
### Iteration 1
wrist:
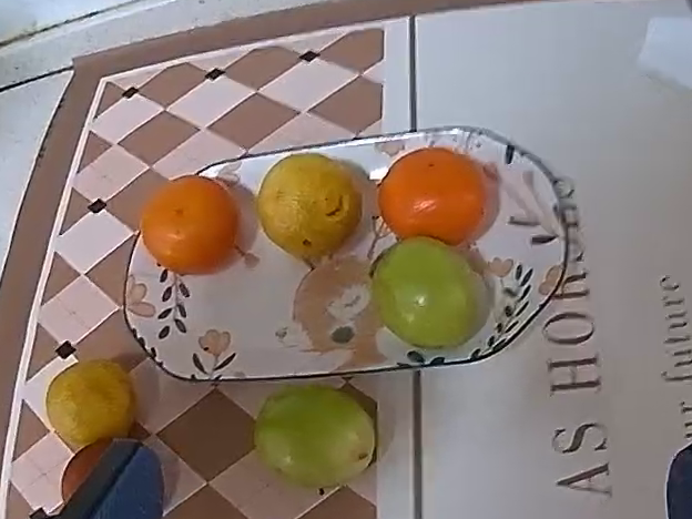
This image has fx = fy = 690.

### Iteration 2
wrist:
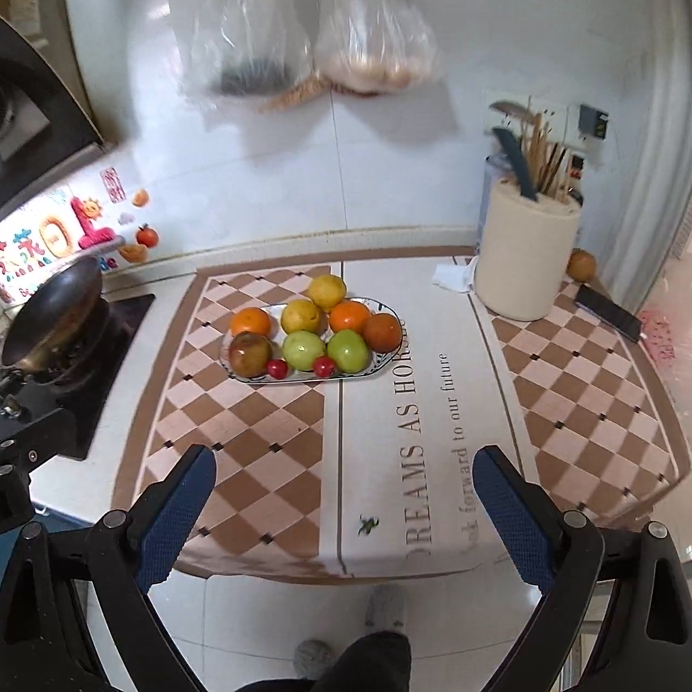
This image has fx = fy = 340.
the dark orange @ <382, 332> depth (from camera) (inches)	18
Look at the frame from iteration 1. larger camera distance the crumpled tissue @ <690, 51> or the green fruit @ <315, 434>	crumpled tissue
